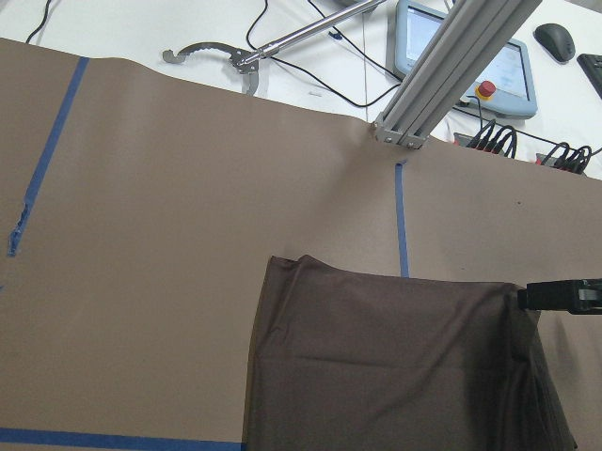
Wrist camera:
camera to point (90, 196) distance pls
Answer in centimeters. Point (90, 196) sits about 43.9 cm away.
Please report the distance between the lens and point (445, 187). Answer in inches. Around 23.0 in.
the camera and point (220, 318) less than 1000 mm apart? Yes.
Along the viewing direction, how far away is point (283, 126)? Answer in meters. Its depth is about 0.551 m.
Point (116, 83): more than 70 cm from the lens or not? No.
